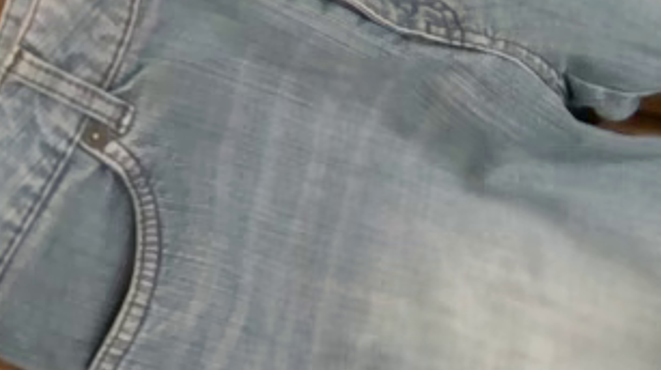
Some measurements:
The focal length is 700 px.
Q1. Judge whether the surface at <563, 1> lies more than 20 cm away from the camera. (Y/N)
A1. Y

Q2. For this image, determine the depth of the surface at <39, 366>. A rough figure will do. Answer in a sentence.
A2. Looking through the camera, the surface at <39, 366> is about 28 cm away.

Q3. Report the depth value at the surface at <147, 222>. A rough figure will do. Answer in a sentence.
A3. The depth at the surface at <147, 222> is 30 cm.

